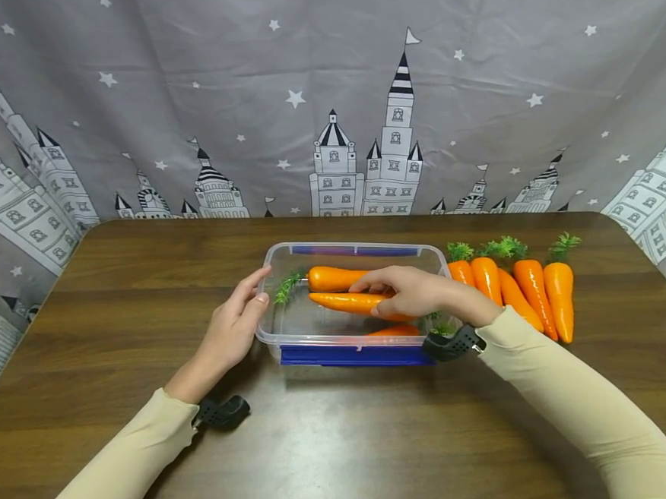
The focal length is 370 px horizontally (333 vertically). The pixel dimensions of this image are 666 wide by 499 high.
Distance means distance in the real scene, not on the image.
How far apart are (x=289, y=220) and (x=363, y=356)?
0.345 m

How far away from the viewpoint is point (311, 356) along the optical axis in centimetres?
44.6

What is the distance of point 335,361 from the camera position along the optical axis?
17.76 inches

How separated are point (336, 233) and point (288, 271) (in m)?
0.156

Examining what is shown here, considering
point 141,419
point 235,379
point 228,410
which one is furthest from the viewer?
point 235,379

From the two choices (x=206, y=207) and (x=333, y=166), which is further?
(x=206, y=207)

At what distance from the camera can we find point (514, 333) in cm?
36.6

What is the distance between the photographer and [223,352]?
0.412 m

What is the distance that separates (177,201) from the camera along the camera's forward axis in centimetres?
65.5

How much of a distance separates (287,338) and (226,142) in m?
0.342

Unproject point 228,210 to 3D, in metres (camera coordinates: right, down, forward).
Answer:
(-0.190, -0.079, 0.679)

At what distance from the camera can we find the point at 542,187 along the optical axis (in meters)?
0.656

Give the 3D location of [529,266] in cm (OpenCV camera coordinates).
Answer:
(31.4, 3.1, 57.4)

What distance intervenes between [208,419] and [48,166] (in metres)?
0.527

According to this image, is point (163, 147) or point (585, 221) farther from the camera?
point (585, 221)

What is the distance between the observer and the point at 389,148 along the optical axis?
588mm

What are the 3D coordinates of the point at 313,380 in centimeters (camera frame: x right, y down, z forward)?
(-2.5, 19.0, 47.8)

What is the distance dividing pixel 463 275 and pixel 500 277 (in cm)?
6.2

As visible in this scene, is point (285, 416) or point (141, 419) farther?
point (285, 416)

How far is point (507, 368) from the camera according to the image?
14.71 inches

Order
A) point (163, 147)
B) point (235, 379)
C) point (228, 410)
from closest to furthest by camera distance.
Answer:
point (228, 410)
point (235, 379)
point (163, 147)

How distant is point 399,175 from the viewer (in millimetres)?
626

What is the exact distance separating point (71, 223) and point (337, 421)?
1.878 feet
